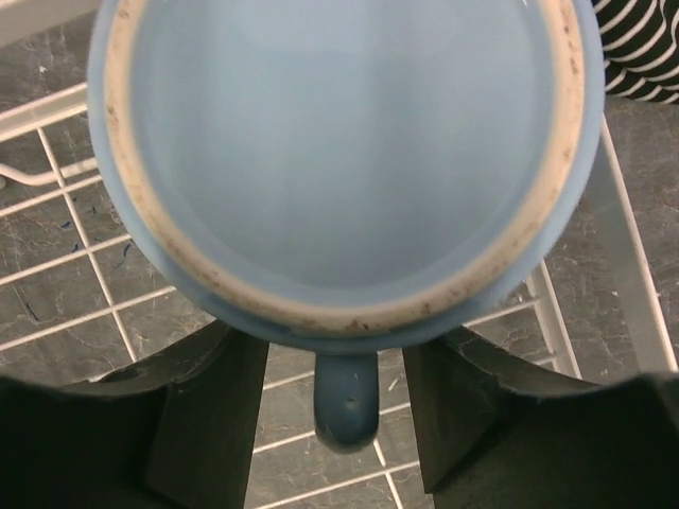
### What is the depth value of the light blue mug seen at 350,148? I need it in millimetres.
The camera sees the light blue mug seen at 350,148 at a depth of 79 millimeters.

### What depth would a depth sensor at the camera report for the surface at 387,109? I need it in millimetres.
The surface at 387,109 is at a depth of 78 millimeters.

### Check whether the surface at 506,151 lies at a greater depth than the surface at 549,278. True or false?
false

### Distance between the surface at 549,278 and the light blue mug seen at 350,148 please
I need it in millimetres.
The surface at 549,278 and the light blue mug seen at 350,148 are 172 millimeters apart.

